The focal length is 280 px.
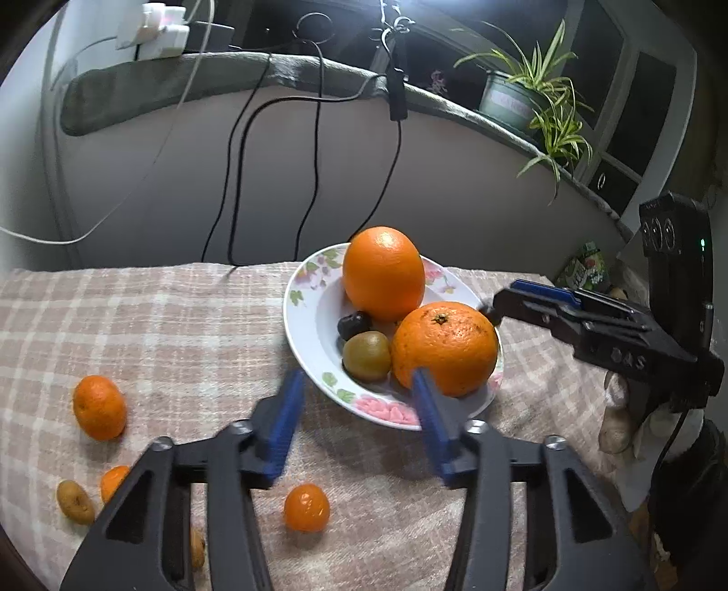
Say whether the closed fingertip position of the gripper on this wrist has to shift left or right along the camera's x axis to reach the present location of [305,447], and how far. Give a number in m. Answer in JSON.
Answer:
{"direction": "left", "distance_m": 0.032}

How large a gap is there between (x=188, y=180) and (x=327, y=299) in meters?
0.249

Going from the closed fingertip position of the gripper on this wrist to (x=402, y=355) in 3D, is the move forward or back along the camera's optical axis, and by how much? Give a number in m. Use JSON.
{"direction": "forward", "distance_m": 0.037}

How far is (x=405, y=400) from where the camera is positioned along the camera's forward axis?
0.173 m

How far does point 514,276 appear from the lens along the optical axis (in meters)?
0.387

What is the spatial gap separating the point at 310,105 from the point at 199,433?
0.335m

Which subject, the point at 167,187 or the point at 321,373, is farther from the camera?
the point at 167,187

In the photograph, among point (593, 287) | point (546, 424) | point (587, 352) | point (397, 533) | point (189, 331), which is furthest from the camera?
point (593, 287)

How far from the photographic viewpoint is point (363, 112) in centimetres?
28.6

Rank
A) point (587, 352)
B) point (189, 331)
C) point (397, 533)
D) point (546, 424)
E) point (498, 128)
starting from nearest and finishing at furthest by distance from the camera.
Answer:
point (587, 352)
point (397, 533)
point (189, 331)
point (546, 424)
point (498, 128)

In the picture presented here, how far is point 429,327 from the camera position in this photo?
6.55 inches

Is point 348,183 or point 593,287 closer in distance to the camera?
point 348,183

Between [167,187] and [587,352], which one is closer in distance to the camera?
[587,352]

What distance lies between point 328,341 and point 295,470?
0.092 m

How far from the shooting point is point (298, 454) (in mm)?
145

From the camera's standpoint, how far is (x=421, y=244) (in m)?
0.472

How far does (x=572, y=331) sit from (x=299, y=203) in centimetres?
34.4

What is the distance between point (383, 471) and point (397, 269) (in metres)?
0.135

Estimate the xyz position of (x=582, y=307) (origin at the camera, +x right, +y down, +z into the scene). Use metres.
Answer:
(0.170, 0.004, 0.164)

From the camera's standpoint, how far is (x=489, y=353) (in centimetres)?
15.6

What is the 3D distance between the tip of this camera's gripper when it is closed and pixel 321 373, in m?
0.035

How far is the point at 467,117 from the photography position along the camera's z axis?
311 mm

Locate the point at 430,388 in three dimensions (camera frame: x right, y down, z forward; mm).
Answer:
(26, 32, 97)

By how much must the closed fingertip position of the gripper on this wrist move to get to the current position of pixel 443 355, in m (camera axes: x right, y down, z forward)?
(0.048, -0.005, 0.022)

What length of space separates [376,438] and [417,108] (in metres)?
0.364

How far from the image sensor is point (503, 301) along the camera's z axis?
16.6 centimetres

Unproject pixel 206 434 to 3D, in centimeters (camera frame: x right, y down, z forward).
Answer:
(-9.0, 7.8, 13.5)
